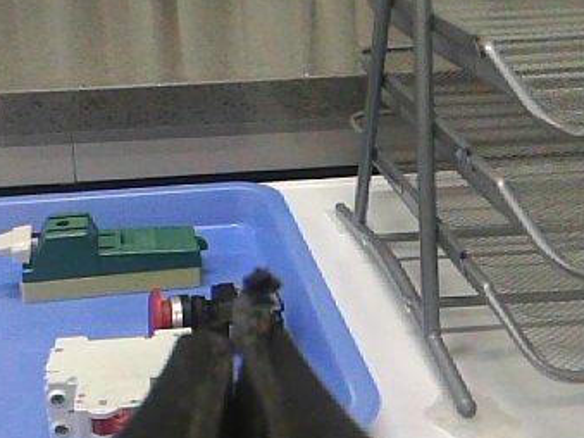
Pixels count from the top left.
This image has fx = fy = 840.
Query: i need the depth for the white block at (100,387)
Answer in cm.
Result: about 40.6 cm
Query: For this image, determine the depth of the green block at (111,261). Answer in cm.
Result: about 55.4 cm
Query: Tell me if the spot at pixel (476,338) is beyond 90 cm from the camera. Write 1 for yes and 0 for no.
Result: 0
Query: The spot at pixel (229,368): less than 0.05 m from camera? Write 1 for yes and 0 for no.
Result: 0
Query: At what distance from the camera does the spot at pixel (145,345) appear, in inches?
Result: about 17.3 in
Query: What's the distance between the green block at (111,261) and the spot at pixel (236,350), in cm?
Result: about 45.1 cm
